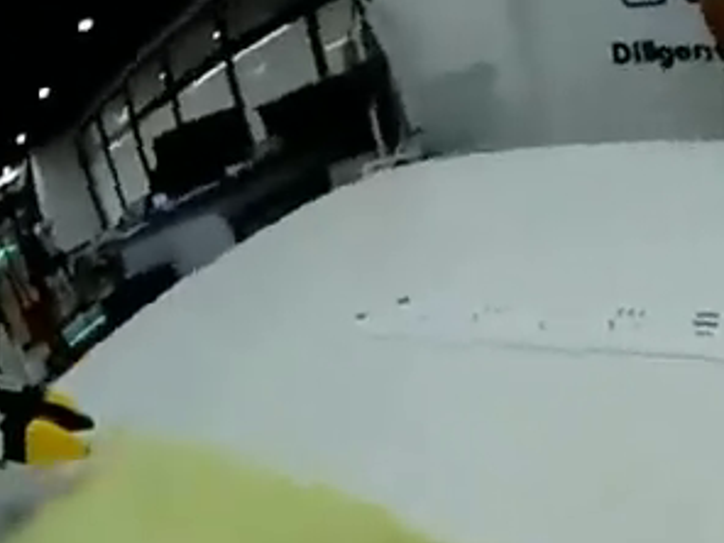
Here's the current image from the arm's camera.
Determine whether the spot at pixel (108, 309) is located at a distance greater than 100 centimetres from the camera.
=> Yes
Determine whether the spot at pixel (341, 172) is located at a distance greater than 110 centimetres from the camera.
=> Yes
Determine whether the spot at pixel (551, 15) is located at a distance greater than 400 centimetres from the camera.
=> No
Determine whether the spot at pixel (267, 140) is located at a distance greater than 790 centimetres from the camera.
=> No
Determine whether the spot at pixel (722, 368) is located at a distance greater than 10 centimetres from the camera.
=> Yes
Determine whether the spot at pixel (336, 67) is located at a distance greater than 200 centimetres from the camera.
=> Yes
